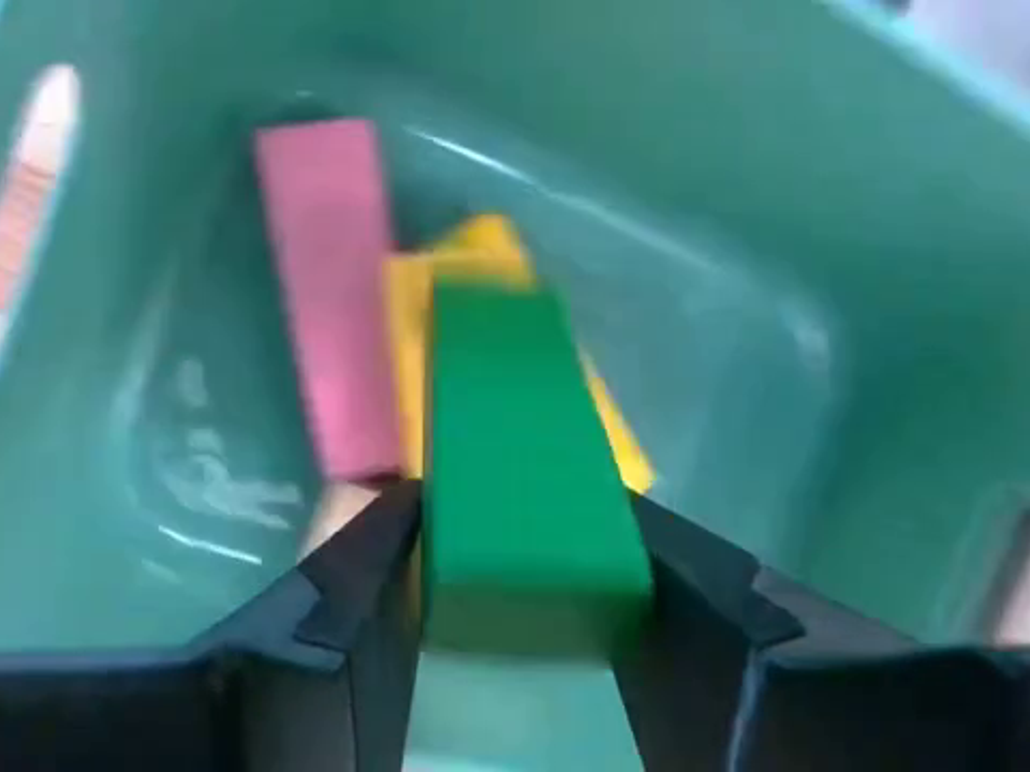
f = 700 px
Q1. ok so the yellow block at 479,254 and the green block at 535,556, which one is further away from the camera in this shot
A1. The yellow block.

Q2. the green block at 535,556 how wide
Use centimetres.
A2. 2.4 cm.

